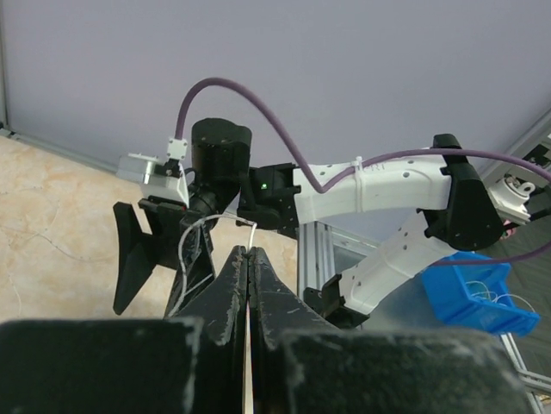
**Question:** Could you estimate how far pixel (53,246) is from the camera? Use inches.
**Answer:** 24.5 inches

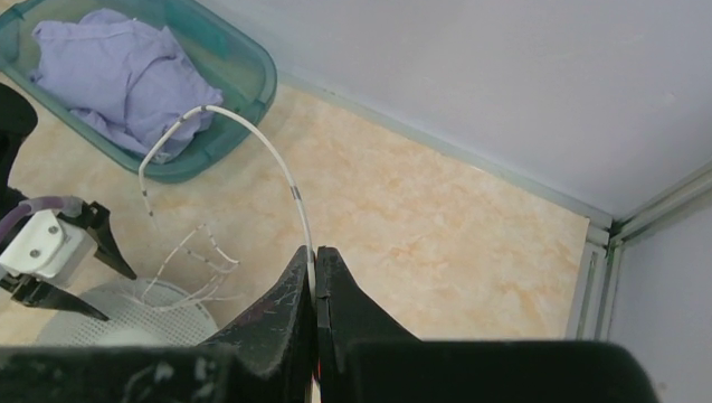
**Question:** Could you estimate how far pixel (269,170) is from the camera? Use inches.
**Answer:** 26.5 inches

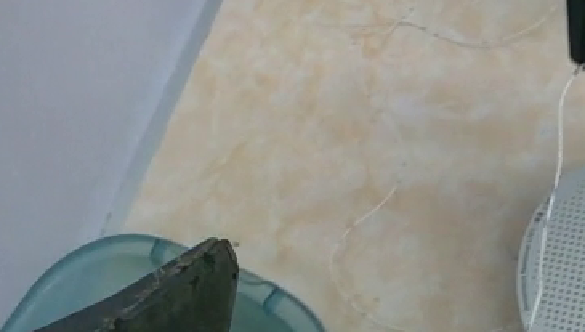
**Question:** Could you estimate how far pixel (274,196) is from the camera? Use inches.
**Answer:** 23.6 inches

